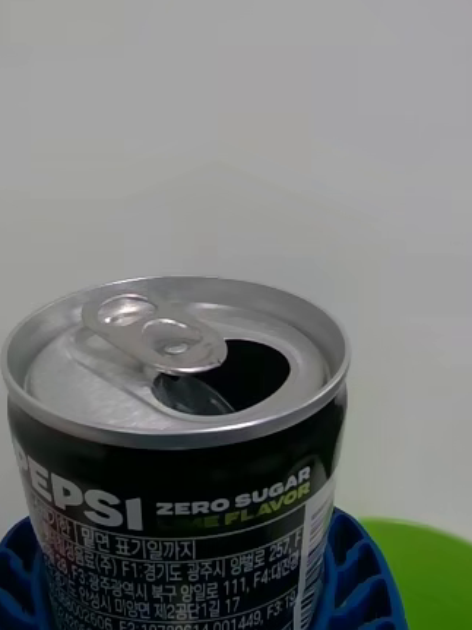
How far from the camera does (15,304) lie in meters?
0.241

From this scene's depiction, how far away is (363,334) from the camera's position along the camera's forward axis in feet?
1.289

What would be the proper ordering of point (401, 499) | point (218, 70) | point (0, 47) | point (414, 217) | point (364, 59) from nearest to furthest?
1. point (0, 47)
2. point (218, 70)
3. point (364, 59)
4. point (414, 217)
5. point (401, 499)

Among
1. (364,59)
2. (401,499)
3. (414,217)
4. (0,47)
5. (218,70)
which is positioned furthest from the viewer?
(401,499)

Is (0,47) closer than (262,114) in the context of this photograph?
Yes

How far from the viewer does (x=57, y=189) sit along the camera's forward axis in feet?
0.787

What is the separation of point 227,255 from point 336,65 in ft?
0.390

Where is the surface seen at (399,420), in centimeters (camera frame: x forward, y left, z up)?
(44.9, -12.5, -8.1)

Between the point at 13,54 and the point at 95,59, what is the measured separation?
0.112 feet

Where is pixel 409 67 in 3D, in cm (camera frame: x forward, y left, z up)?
(35.2, -10.3, 14.7)

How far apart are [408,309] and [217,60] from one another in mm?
226

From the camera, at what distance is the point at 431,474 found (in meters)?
0.504

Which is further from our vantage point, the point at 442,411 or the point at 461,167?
the point at 442,411

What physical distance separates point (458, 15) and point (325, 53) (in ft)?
0.373

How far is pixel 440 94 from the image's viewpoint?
37.4cm

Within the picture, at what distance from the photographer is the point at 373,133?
34.7cm

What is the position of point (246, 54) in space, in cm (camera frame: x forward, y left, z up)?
(27.9, -0.5, 12.5)

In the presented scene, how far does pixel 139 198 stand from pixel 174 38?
0.233 ft

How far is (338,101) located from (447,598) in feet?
1.135

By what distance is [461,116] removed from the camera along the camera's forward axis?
1.288 feet

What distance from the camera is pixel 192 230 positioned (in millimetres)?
287

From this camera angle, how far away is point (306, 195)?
1.075 feet

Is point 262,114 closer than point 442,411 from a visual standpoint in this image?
Yes
